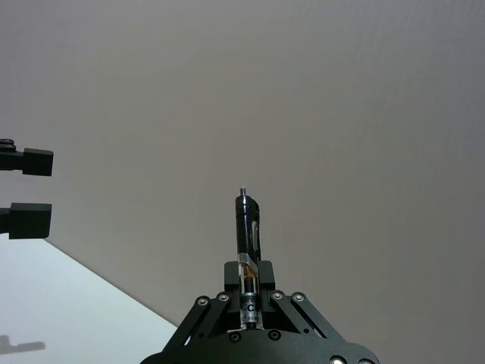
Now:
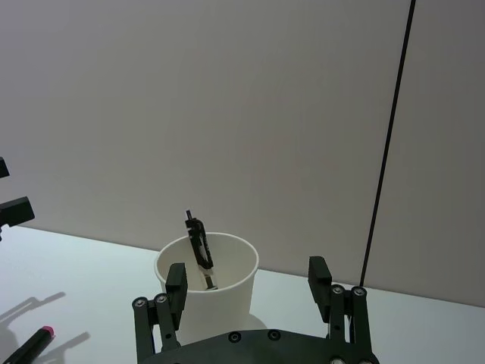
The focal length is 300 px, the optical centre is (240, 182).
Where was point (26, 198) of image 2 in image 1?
[49, 206]
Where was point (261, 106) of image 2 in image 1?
[370, 190]
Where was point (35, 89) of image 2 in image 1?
[121, 107]
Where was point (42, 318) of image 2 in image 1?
out of view
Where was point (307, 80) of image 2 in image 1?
[445, 173]
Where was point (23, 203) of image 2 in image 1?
[43, 212]
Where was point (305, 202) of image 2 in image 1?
[399, 336]
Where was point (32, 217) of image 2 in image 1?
[47, 234]
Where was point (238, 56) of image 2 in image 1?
[358, 124]
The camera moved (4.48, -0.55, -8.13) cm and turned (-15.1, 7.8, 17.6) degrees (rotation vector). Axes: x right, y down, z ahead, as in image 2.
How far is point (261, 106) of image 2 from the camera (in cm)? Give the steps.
In image 1: (370, 190)
Lens distortion: small
Corrected for the turn = (370, 190) rotated by (15.1, -7.8, -17.6) degrees = (313, 78)
Parallax in x = 313 - 261 = 52 px
Pixels from centre = 313 - 240 = 73 px
Depth = (focal length * move right - pixels from centre * move ahead) / parallax = (300 * 4.48 - 73 * (-8.13)) / 52 = (1344 - (-593.49)) / 52 = 1937.49 / 52 = 37.3 cm
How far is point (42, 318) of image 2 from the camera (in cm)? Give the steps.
In image 1: out of view, so can't triangulate
Estimated depth: about 33.5 cm
